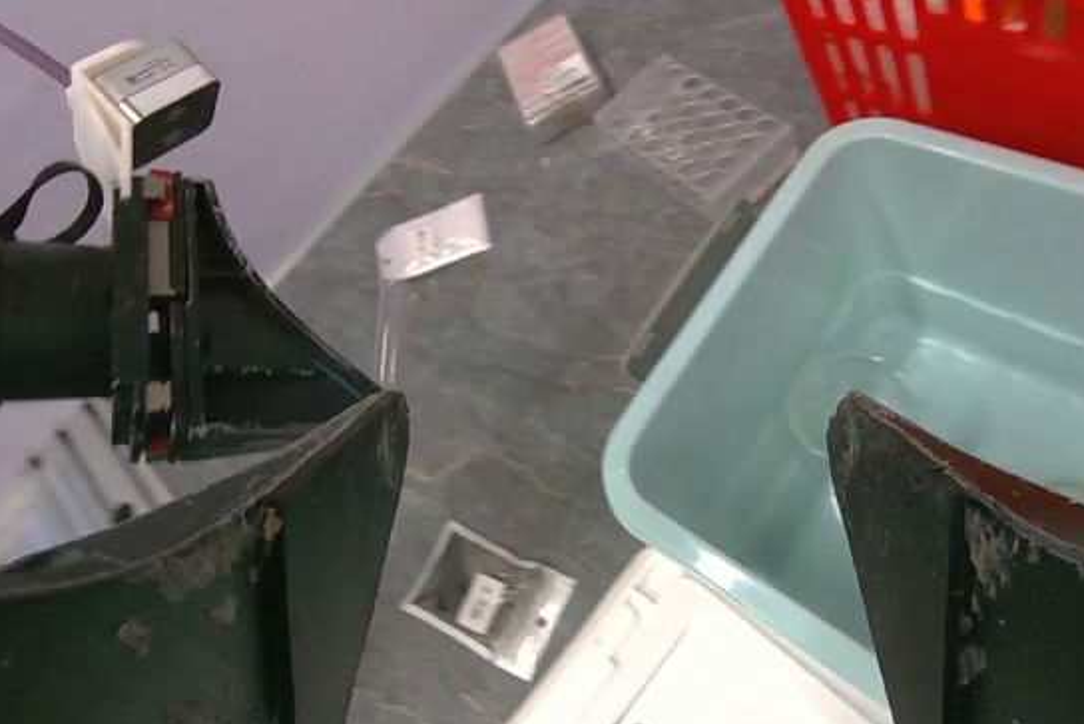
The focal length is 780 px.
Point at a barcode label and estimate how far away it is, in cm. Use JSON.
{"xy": [485, 595], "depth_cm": 46.0}
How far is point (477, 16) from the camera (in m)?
0.779
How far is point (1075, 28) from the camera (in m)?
0.274
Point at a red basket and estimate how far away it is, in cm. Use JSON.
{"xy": [1057, 46], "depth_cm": 28.7}
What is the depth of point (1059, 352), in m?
0.388
